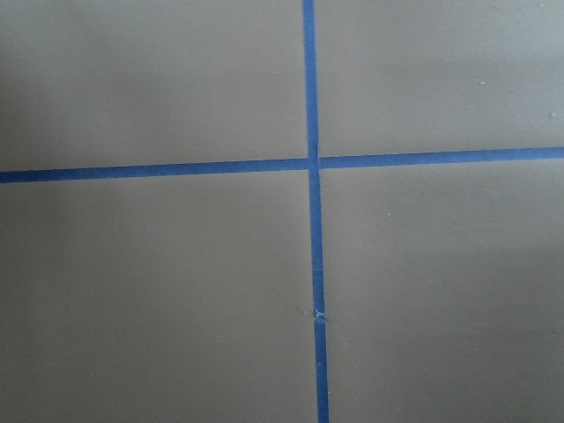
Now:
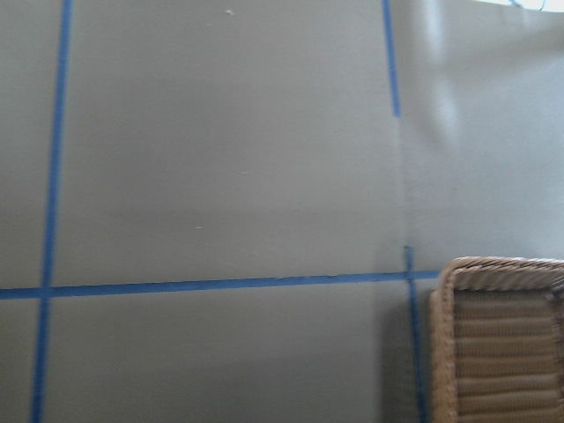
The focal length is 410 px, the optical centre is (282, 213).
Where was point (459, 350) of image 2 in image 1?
out of view
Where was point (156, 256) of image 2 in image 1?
[432, 119]
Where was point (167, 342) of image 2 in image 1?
[448, 221]
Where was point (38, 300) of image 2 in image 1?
[306, 171]
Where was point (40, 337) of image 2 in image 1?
[313, 212]
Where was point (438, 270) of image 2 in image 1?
out of view
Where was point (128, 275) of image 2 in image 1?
[401, 143]
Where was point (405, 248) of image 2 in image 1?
out of view
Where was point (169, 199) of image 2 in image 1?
[446, 47]
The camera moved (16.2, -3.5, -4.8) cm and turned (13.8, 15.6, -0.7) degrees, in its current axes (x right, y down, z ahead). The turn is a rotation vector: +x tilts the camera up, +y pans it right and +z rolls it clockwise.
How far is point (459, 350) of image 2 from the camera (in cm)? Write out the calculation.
Same point in image 1: out of view, so can't triangulate
Depth: about 48.7 cm
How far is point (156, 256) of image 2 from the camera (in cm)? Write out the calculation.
Same point in image 1: (432, 119)
Lens distortion: small
Without the rotation = (432, 119) rotated by (-13.8, -15.6, 0.7) degrees = (312, 223)
Parallax in x = 312 - 156 = 156 px
Pixels from centre = 312 - 282 = 30 px
Depth = (focal length * move right - pixels from centre * move ahead) / parallax = (410 * 16.2 - 30 * (-4.8)) / 156 = (6642 - (-144)) / 156 = 6786 / 156 = 43.5 cm
